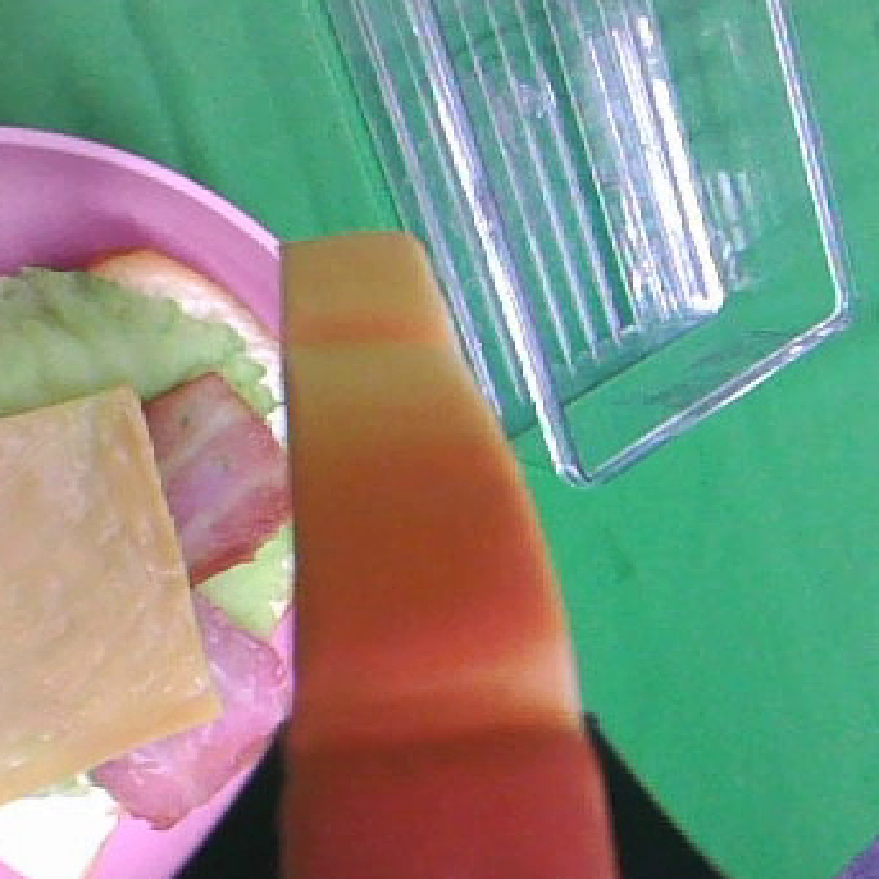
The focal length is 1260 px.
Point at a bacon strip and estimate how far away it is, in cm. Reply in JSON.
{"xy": [219, 457], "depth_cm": 29.9}
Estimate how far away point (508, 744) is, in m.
0.080
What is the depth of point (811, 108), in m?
0.396
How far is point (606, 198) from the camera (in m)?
0.408
